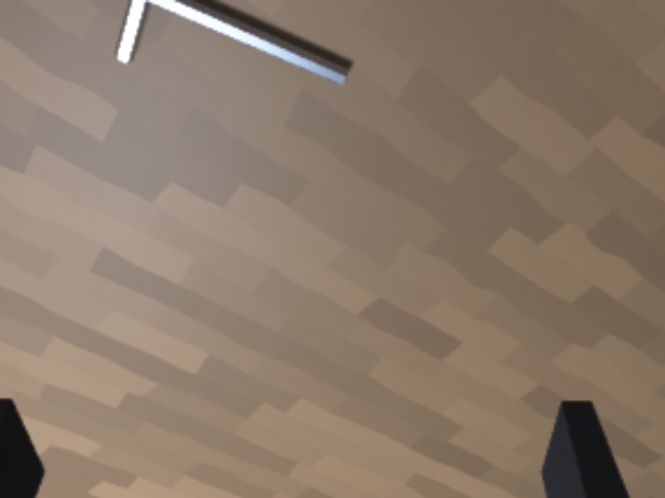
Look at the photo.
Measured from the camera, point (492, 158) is 32.0 centimetres away.
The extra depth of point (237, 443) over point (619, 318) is 6.2 centimetres.
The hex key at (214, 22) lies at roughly 27.9 centimetres from the camera.
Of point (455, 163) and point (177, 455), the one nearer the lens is point (455, 163).
